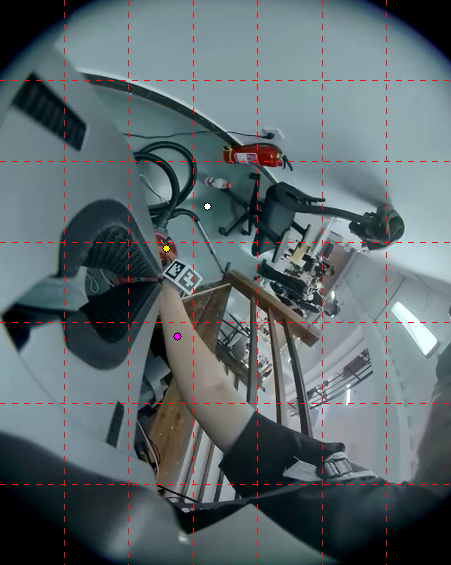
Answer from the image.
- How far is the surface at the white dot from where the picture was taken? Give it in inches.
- Roughly 39.6 in.
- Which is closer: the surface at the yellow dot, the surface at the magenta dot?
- The surface at the magenta dot, it seems.
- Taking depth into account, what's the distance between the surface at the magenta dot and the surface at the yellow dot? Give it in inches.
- Roughly 15.2 in in a straight line.
